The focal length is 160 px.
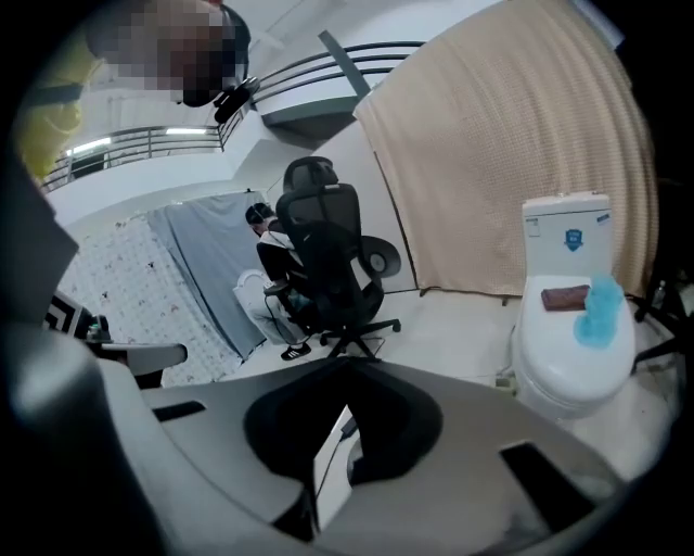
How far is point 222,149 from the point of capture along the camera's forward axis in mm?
2188

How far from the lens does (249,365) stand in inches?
52.63

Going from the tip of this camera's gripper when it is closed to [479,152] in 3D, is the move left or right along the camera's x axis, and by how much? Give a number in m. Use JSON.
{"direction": "right", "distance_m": 0.750}

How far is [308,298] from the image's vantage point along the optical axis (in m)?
0.878

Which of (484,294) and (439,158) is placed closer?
(439,158)

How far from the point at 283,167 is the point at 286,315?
112.70 inches

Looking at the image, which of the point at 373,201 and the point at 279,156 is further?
the point at 279,156

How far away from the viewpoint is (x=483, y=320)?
839 millimetres

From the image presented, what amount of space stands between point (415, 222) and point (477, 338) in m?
0.918

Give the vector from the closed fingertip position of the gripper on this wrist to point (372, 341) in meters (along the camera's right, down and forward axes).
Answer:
(0.177, 0.418, 1.013)

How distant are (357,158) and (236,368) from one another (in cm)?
238.6

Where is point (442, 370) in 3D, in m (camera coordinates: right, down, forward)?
(0.479, 0.483, 0.698)

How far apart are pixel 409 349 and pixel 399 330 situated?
0.189m

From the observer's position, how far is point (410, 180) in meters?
1.076

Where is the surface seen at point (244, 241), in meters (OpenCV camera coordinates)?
(-1.211, -0.397, 1.702)

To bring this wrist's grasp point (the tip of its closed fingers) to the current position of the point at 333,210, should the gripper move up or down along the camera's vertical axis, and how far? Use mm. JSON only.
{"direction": "up", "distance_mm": 345}

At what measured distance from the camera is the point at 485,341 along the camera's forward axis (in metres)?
0.713

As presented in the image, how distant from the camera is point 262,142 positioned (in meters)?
1.811

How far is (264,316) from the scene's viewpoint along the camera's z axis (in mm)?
1048

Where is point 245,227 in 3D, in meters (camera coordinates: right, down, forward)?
(-1.235, -0.578, 1.736)

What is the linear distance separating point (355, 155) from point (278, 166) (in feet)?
6.310

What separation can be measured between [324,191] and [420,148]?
2.686 feet

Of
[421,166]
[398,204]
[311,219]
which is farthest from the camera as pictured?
[398,204]

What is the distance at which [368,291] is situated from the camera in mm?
815

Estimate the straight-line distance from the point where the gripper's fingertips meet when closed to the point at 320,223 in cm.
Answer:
61.9

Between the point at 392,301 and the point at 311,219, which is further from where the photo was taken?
the point at 392,301

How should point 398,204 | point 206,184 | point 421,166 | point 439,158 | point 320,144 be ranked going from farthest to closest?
point 320,144 → point 206,184 → point 398,204 → point 421,166 → point 439,158
